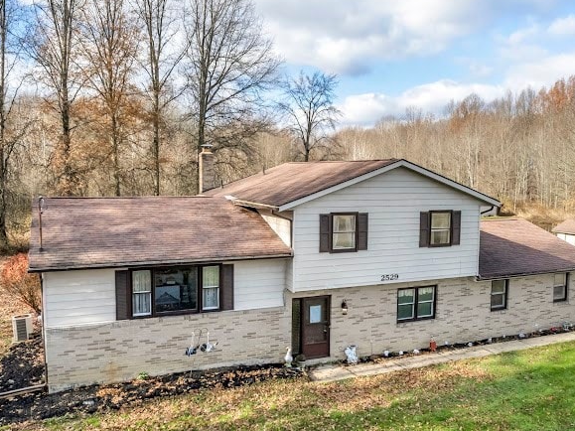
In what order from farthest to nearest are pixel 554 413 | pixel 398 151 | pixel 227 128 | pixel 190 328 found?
1. pixel 398 151
2. pixel 227 128
3. pixel 190 328
4. pixel 554 413

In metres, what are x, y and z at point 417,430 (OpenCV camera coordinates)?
(2.47, 4.09, 8.64)

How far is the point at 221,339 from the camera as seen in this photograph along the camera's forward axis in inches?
465

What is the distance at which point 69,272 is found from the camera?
406 inches

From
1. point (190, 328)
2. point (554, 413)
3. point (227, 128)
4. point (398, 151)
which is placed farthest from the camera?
point (398, 151)

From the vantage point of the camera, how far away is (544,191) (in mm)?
51833

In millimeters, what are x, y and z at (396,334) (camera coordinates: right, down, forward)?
(3235, 3516, 13478)

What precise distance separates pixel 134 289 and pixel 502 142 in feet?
183

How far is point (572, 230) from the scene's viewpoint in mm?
27879

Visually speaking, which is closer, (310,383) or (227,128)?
(310,383)

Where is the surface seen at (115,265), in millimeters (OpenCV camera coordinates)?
(-3874, 1131, 10282)

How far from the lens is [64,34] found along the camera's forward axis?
25.2m

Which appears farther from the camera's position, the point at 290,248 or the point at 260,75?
the point at 260,75

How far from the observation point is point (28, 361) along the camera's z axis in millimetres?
11997

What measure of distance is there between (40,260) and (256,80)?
22.2 meters

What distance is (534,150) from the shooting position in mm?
54303

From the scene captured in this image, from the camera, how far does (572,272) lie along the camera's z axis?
16.1 metres

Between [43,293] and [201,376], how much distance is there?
4.17m

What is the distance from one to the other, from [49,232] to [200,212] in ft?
13.7

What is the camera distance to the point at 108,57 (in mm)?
25204

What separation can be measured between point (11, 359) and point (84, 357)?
3177mm

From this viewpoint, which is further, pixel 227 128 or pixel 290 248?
pixel 227 128

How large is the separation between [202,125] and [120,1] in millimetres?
8398
